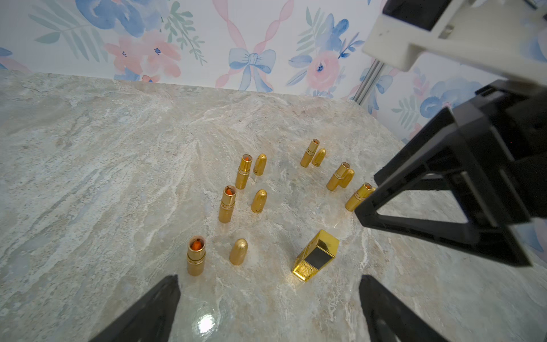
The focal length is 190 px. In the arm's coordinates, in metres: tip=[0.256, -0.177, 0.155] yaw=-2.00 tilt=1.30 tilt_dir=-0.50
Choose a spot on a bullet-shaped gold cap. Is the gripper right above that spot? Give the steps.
Bullet-shaped gold cap: pixel (238, 253)
Spot straight below the gripper: (229, 338)
Error right in the picture ≈ -0.005 m, after correcting for the viewing angle (in raw pixels, the point is right of the landing spot)
Error up in the picture ≈ 0.070 m
Picture right, in the arm's axes = (cos(yaw), sin(yaw)) = (cos(-2.00), sin(-2.00)) = (-0.416, -0.909)
Picture up, in the arm's axes = (-sin(yaw), cos(yaw)) = (0.909, -0.416)
Move = error right × picture right + error up × picture up = -0.005 × (-0.416, -0.909) + 0.070 × (0.909, -0.416) = (0.066, -0.025) m
Goal = tip + move = (0.256, -0.177) + (0.066, -0.025) = (0.322, -0.202) m
Length of the move = √(0.066² + (-0.025)²) = 0.071 m
Lined up (within 0.02 m)? 0.071 ≥ 0.02, so no
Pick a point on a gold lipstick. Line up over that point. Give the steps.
Gold lipstick: pixel (310, 151)
Spot straight below the gripper: (229, 338)
Error right in the picture ≈ 0.115 m
Error up in the picture ≈ 0.279 m
Picture right, in the arm's axes = (cos(yaw), sin(yaw)) = (cos(-2.00), sin(-2.00)) = (-0.416, -0.909)
Picture up, in the arm's axes = (-sin(yaw), cos(yaw)) = (0.909, -0.416)
Move = error right × picture right + error up × picture up = 0.115 × (-0.416, -0.909) + 0.279 × (0.909, -0.416) = (0.206, -0.221) m
Goal = tip + move = (0.256, -0.177) + (0.206, -0.221) = (0.462, -0.398) m
Length of the move = √(0.206² + (-0.221)²) = 0.302 m
Lined up already (within 0.02 m)? 0.302 ≥ 0.02, so no
